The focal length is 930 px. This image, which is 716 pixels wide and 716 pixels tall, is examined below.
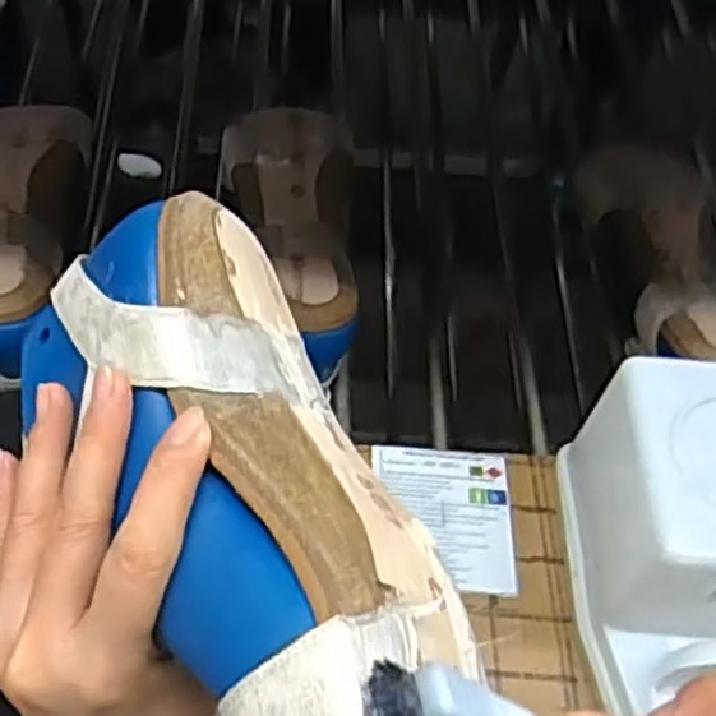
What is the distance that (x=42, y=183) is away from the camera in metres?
0.63

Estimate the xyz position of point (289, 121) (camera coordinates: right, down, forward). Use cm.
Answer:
(-5.3, -17.5, 69.9)

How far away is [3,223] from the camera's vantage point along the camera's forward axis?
0.60 m

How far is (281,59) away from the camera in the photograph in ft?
4.25

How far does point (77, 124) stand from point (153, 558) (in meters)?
0.51

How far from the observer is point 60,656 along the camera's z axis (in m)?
0.26

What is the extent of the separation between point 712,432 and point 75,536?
297mm

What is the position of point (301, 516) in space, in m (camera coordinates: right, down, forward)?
(-0.015, 0.042, 0.245)

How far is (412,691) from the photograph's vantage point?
205 millimetres

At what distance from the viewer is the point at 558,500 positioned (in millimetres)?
521

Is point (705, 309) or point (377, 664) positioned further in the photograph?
point (705, 309)

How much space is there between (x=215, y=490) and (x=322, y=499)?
32 millimetres

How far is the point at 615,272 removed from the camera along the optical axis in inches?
26.10

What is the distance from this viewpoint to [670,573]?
1.330 feet

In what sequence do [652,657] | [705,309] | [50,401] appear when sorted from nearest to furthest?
[50,401], [652,657], [705,309]

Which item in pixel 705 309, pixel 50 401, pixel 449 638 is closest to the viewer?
pixel 449 638

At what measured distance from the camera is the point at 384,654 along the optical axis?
222 millimetres

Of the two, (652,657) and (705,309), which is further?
(705,309)

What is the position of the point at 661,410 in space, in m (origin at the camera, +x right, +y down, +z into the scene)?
(0.136, 0.024, 0.437)

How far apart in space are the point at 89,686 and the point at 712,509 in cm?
27.8

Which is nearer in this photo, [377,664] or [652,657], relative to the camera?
[377,664]

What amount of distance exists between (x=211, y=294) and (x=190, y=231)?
24 millimetres

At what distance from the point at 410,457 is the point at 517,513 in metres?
0.07
